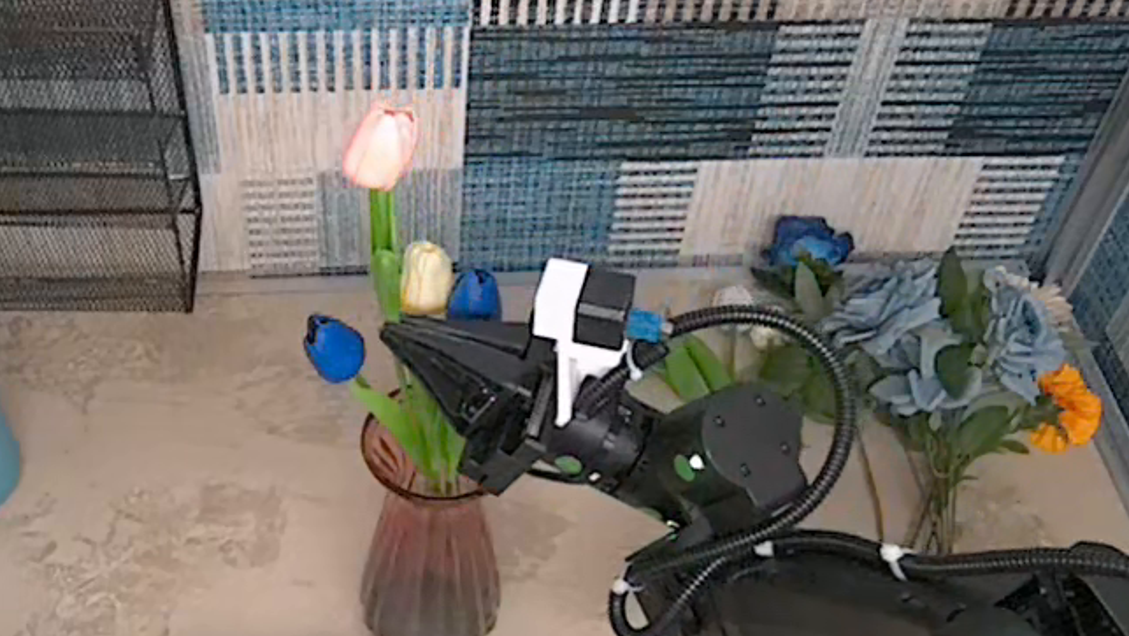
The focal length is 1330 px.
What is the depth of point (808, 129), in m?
1.18
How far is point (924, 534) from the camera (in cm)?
105.3
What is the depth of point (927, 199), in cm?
123.7
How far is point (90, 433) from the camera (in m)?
1.13
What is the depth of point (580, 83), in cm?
113.5
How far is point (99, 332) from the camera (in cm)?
120.5
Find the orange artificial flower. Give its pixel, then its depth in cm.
(1080, 410), 109.7 cm
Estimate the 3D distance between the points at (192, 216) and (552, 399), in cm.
54.2
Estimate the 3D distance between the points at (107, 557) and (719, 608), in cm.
51.2
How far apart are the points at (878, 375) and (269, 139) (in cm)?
55.4
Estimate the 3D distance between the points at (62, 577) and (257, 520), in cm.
15.8
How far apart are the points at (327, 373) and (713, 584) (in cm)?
26.1
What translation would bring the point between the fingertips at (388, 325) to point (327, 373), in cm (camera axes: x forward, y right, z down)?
6.6, -3.7, 2.5
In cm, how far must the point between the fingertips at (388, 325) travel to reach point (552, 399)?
10.1
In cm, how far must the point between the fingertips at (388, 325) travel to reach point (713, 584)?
22.7
